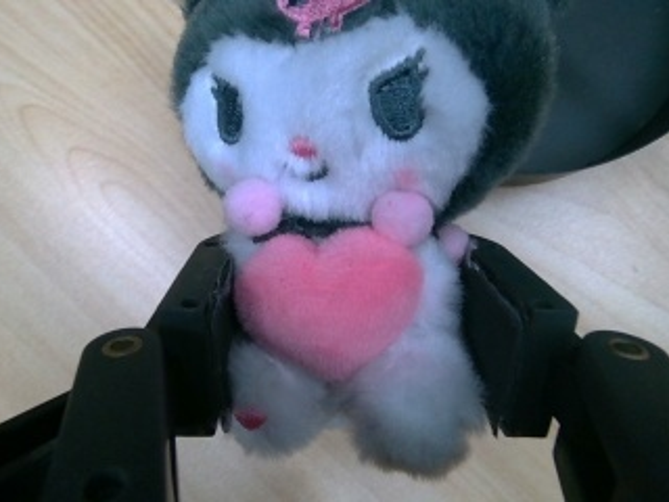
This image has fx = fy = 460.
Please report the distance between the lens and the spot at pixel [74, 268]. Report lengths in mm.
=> About 190 mm.
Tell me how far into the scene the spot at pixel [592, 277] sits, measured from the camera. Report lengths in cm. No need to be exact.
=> About 19 cm.
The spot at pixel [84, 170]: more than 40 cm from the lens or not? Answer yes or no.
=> No.
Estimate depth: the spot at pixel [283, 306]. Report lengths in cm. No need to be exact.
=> About 7 cm.
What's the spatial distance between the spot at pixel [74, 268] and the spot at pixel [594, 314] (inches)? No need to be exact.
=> About 9 in.
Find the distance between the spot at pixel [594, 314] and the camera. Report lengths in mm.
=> About 189 mm.
